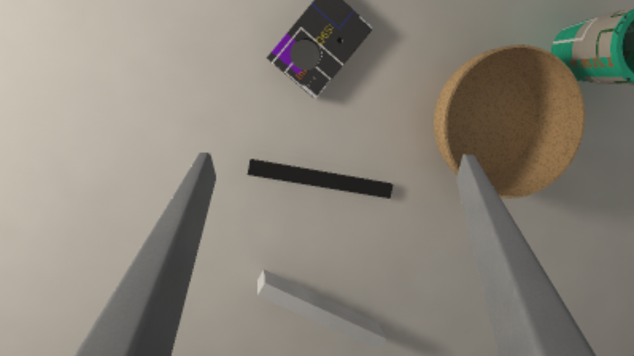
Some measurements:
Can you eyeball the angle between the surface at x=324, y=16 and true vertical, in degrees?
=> 90
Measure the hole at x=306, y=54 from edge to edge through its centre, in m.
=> 0.022
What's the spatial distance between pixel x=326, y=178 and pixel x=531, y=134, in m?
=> 0.166
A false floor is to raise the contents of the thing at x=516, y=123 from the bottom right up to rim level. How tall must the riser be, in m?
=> 0.038
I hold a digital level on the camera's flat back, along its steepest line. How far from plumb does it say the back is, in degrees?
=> 75
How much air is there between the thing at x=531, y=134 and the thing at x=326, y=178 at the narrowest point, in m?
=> 0.042
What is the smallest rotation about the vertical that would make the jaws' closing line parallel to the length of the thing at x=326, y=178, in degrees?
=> 12
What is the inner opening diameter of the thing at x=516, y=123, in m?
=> 0.102
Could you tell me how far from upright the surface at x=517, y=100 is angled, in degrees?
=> 90
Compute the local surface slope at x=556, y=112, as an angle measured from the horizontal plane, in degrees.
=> 73
